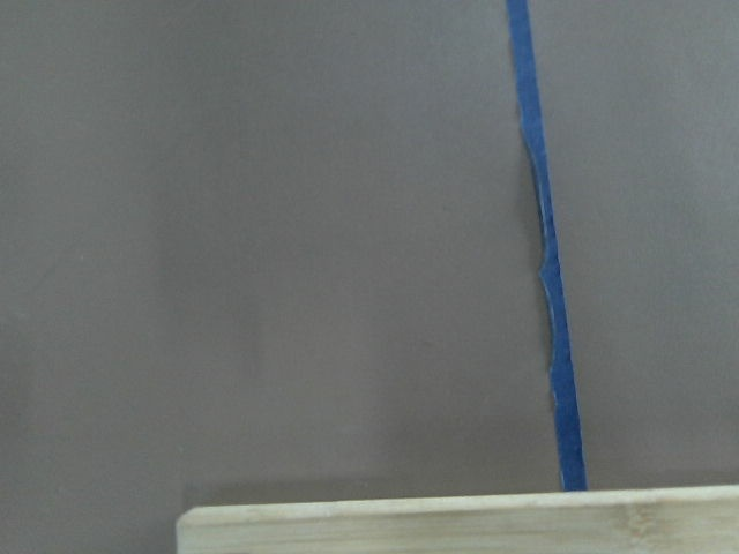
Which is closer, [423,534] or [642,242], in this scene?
[423,534]

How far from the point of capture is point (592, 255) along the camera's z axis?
23.5cm

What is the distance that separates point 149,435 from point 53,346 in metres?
0.066

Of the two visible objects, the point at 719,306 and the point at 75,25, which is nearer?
the point at 719,306

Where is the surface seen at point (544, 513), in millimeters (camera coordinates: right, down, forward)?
(67, 92, 207)

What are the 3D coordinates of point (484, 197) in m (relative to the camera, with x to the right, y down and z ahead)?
(0.052, -0.035, 0.244)

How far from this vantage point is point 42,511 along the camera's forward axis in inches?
9.76

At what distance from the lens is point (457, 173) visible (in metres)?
0.248

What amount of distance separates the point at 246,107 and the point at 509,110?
0.419ft

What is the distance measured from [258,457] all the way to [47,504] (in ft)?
0.339

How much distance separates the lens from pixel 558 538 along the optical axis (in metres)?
0.205

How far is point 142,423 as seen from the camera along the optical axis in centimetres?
24.9

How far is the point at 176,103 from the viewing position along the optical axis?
270 millimetres

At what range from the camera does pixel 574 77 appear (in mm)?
247

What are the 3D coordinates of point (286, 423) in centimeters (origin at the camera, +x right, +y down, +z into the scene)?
(-3.8, 6.7, 24.1)

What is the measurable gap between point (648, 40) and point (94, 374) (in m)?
0.304

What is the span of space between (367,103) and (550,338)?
0.139 m

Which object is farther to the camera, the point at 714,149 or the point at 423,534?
the point at 714,149

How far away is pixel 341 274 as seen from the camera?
0.248m

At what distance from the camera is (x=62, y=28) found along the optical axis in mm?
285

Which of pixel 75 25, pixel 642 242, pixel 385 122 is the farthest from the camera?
pixel 75 25

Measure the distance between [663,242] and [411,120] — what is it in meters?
0.125

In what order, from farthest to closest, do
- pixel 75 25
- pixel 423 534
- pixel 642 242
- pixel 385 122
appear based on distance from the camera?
pixel 75 25 > pixel 385 122 > pixel 642 242 > pixel 423 534
